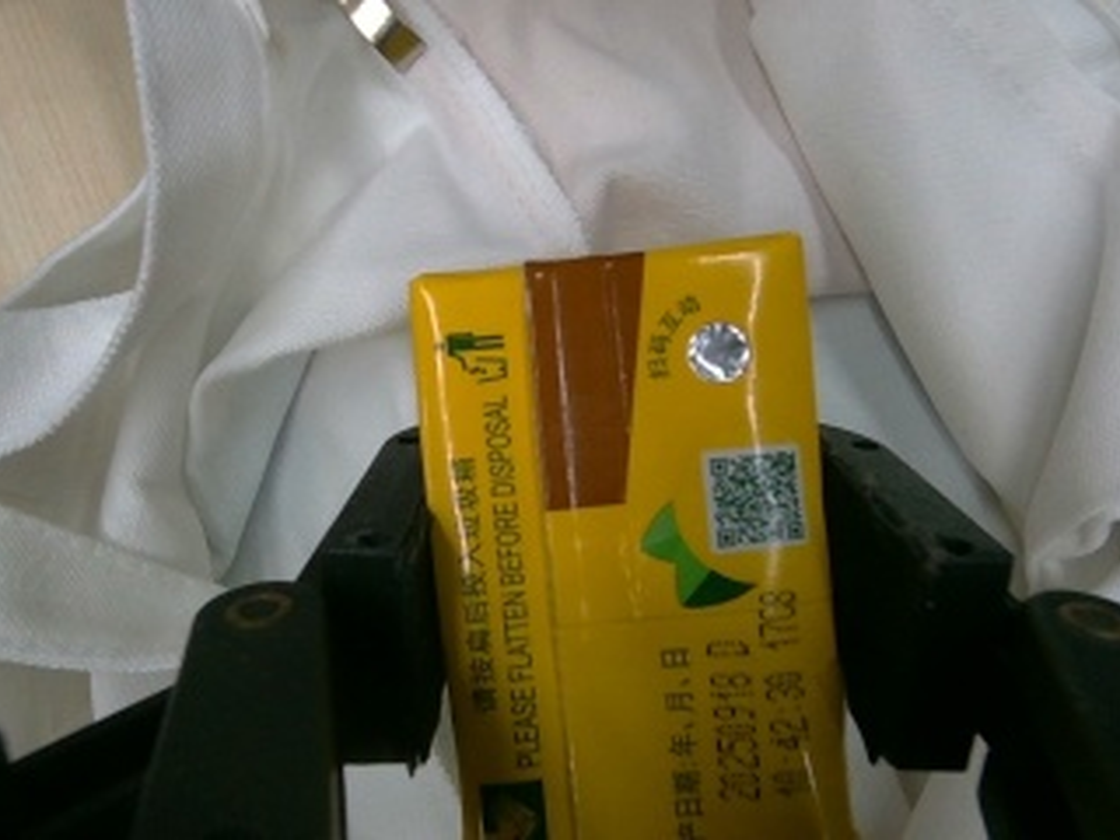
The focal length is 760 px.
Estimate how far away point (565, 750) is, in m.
0.07
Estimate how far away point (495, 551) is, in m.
0.07
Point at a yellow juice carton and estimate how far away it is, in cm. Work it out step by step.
Location: (621, 456)
Edge pixels: (440, 567), (823, 534)
Size in the image = √((823 - 440)² + (567 - 534)²) = 384 px
Actual size ≈ 3.7 cm
Distance = focal length · actual size / size in the image = 760 · 3.7 / 384 = 7.3 cm
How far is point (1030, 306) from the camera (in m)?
0.16
